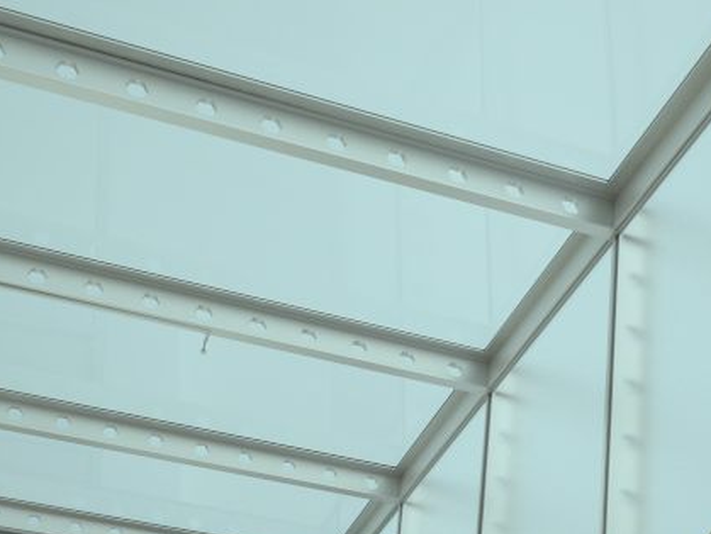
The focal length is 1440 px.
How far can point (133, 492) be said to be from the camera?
35.8 feet

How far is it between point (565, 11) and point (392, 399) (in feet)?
11.3

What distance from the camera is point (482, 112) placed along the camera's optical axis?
7.22 meters

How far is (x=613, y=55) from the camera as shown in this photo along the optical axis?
6853 millimetres

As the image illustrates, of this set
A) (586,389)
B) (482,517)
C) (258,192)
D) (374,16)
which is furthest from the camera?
(482,517)

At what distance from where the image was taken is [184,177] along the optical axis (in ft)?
25.5

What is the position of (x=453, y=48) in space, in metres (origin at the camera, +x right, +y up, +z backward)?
(0.45, 0.90, -6.90)

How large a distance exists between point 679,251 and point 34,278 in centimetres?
378

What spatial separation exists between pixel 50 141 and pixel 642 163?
2.84m

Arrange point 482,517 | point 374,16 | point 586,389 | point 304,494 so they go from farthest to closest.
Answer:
1. point 304,494
2. point 482,517
3. point 586,389
4. point 374,16

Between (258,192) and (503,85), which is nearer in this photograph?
(503,85)

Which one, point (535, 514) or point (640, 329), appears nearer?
point (640, 329)

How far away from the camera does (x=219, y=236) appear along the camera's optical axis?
26.8 ft

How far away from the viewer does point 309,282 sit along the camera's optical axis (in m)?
8.47

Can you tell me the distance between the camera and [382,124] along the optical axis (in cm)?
732

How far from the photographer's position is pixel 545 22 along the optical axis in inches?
265

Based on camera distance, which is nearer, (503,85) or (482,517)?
(503,85)

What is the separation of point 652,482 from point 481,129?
1.99 m

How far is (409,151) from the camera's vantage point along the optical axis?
738 cm

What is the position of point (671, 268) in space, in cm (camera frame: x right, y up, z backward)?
(141, 1, -670)

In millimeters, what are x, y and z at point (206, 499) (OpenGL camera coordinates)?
(-1130, -1679, -10939)

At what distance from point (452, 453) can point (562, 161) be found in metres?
2.52

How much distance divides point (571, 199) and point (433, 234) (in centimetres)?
82
